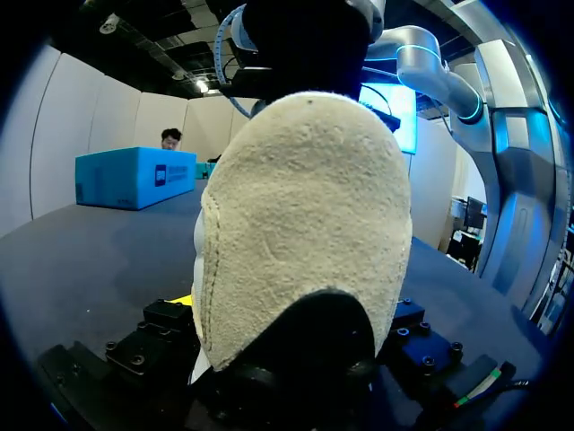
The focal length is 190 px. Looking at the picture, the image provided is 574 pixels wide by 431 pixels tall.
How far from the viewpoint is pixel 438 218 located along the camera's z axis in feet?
6.733

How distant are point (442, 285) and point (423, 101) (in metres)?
3.096

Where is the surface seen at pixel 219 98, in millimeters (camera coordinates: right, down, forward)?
(-935, -1718, 2174)

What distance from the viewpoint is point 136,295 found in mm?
112

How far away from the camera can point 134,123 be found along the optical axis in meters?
1.630

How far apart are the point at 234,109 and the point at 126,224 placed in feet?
8.128

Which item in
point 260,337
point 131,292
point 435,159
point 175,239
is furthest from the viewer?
point 435,159

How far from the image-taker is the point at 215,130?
227.7cm

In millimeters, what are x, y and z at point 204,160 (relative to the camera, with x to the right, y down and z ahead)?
(-1134, -828, 2388)

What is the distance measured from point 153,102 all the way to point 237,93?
9.307 feet

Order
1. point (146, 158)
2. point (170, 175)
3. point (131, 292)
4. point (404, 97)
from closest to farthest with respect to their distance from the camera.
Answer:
point (131, 292) < point (146, 158) < point (170, 175) < point (404, 97)

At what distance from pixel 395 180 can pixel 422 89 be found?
50.0 centimetres

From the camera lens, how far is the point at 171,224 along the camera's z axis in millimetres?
282

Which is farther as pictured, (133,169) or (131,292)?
(133,169)

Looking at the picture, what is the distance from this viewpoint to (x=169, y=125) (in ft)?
6.950

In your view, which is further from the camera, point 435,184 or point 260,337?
point 435,184

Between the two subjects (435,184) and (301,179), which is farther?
(435,184)

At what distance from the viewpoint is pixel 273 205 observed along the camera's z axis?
46 millimetres

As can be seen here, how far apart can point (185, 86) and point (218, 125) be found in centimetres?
314.0

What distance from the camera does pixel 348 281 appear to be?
45mm

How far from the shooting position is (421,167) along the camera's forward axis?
76.46 inches

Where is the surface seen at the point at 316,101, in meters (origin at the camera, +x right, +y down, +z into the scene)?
(0.008, -0.032, 0.043)
